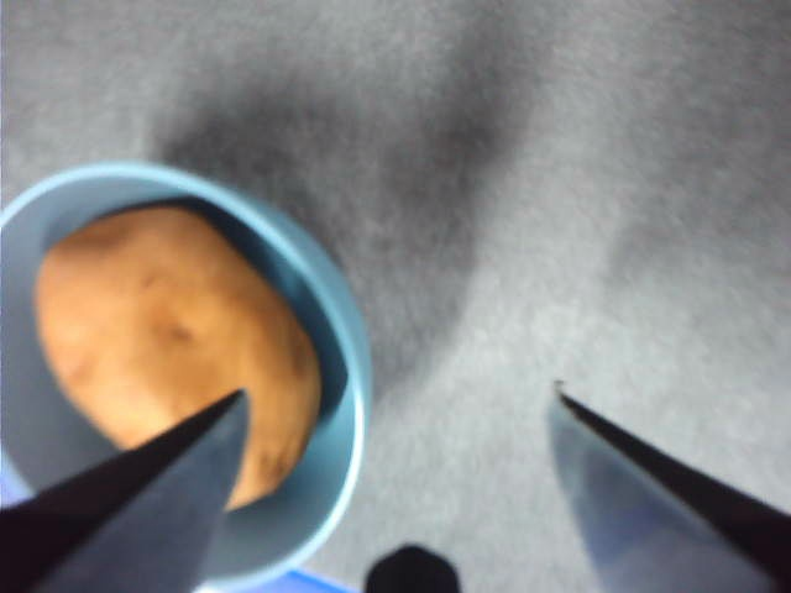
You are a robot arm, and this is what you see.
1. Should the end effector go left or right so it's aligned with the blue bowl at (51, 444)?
Left
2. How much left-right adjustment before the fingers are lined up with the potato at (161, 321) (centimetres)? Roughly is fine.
6 cm to the left
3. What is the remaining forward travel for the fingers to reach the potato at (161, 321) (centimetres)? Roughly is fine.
2 cm
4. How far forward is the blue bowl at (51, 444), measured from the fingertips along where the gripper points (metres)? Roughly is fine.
0.03 m
